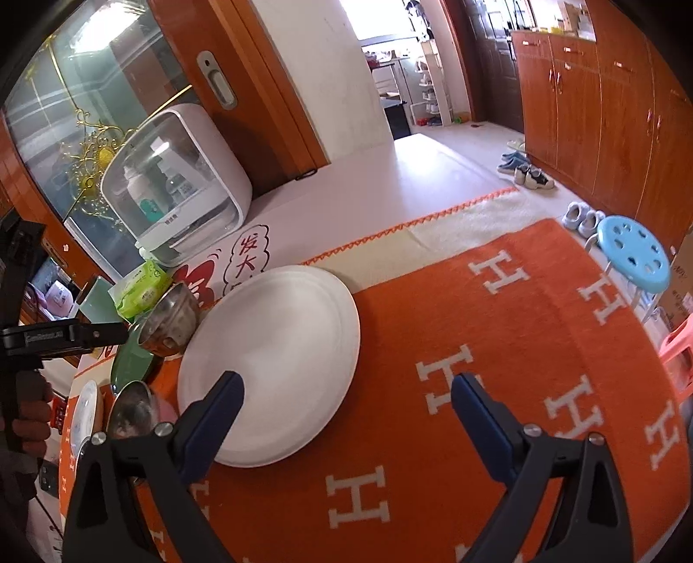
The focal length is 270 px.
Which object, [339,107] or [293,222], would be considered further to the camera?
[339,107]

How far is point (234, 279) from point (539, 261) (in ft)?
1.303

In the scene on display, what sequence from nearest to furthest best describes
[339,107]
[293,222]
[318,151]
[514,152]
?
[293,222], [339,107], [318,151], [514,152]

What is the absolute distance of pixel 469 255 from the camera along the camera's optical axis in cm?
25.0

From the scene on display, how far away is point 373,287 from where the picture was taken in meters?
0.268

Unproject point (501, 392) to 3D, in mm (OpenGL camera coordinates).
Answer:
(114, -70, -163)

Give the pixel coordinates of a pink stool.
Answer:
(678,342)

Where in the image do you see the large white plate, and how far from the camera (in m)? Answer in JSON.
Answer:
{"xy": [273, 355], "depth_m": 0.256}

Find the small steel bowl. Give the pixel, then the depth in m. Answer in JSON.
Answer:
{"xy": [171, 323], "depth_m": 0.265}

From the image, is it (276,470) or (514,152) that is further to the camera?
(514,152)

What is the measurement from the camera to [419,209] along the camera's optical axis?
32.4cm

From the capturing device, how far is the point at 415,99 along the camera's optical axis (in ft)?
7.475

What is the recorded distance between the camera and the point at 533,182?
1.272 metres

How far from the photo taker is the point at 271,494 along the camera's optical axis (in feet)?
0.553

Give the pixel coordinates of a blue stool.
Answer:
[635,253]

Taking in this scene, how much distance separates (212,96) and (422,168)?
45.8 cm

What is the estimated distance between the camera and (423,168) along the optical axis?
15.33 inches

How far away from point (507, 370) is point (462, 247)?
0.140 m

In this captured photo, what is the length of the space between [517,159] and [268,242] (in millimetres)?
1980

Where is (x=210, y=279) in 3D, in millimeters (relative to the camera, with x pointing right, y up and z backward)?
(-232, 32, -404)

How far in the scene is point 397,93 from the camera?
6.363 feet
